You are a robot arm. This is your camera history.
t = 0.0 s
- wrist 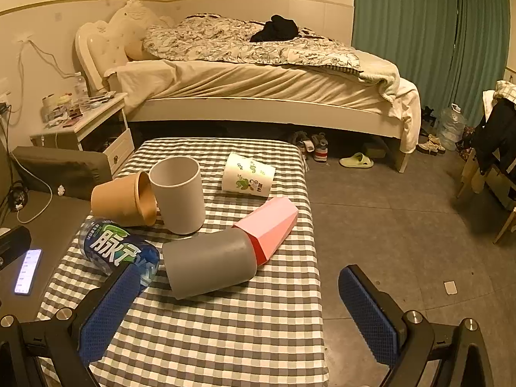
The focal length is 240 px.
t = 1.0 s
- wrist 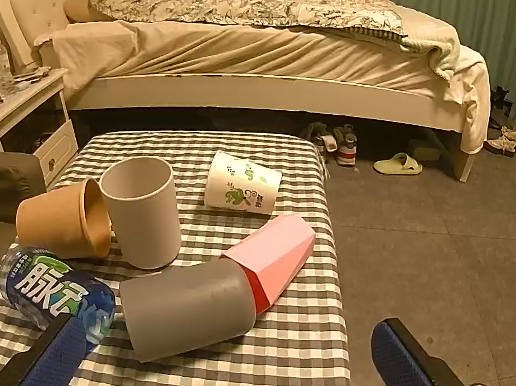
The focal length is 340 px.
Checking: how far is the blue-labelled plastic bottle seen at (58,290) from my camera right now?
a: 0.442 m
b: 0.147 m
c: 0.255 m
c
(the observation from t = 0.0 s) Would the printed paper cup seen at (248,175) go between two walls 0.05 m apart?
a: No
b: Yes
a
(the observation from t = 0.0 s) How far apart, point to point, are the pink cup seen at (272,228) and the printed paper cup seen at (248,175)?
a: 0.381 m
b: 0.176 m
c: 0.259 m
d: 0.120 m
d
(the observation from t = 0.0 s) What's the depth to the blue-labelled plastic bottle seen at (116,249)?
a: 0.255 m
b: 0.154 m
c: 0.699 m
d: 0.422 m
a
